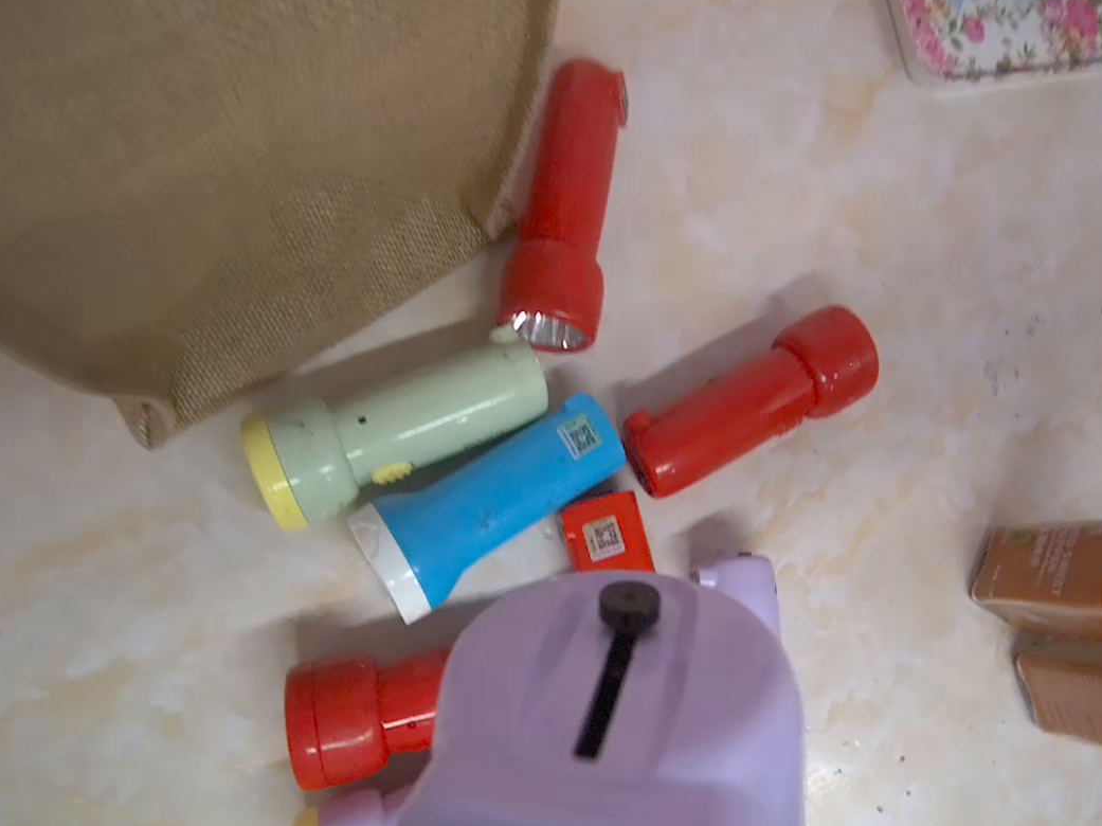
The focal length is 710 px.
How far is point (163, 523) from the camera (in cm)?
29.3
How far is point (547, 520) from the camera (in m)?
0.330
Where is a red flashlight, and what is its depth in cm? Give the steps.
Pixel: (813, 375)
Opposite edges: (629, 460), (871, 339)
Size in pixels = sqrt((871 - 629)^2 + (460 - 339)^2) = 271 px
Actual size: about 12.5 cm
Depth = focal length * actual size / size in pixels = 710 * 12.5 / 271 = 32.7 cm
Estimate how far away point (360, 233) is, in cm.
28.2
